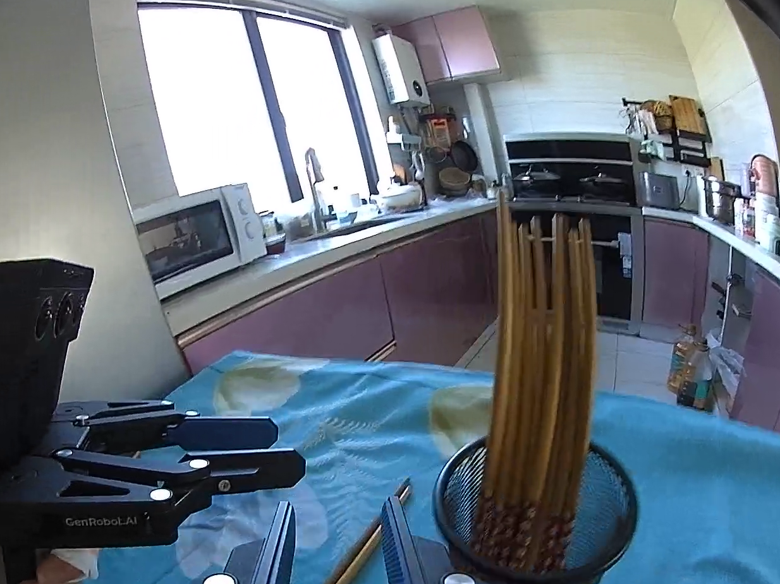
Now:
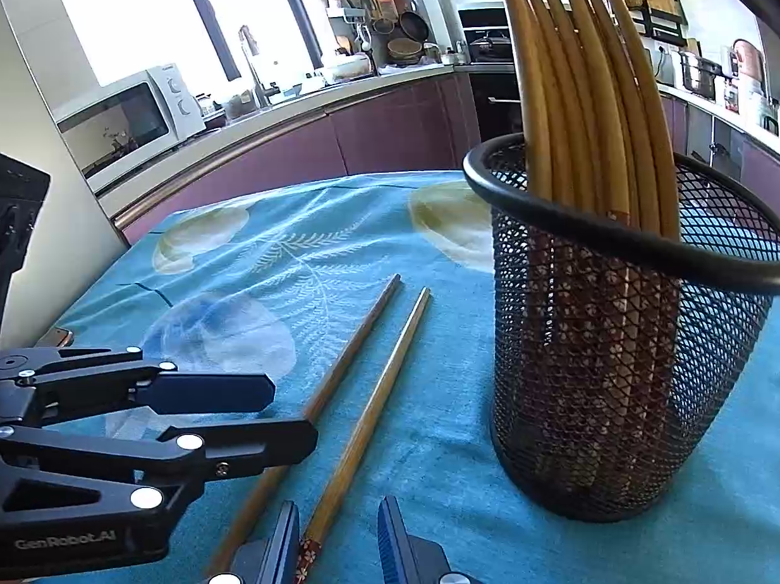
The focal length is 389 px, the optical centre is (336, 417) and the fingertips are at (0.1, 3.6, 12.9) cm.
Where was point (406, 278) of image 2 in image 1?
[414, 480]
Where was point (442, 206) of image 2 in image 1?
[452, 412]
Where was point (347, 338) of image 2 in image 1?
[364, 526]
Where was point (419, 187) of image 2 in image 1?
[438, 388]
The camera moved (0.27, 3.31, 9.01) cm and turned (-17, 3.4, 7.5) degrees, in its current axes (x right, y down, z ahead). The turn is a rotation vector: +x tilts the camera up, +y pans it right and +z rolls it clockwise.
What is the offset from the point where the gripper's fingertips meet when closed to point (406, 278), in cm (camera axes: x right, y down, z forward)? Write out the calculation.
Same point in image 1: (414, 480)
Lens distortion: too large to triangulate
Estimated depth: about 21.1 cm
Right of the camera: about 4.0 cm
Down from the camera: about -8.0 cm
From the fingertips = (right, down, depth) - fingertips = (4.0, -8.0, 21.1) - (0.1, 3.6, 12.9) = (3.9, -11.6, 8.2) cm
Between the fingers? no
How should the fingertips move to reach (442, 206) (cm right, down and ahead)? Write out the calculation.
Same point in image 1: (452, 412)
Lens distortion: too large to triangulate
Estimated depth: about 24.3 cm
Right of the camera: about 7.6 cm
Down from the camera: about -15.2 cm
From the fingertips = (right, down, depth) - fingertips = (7.6, -15.2, 24.3) - (0.1, 3.6, 12.9) = (7.5, -18.8, 11.4) cm
Between the fingers? no
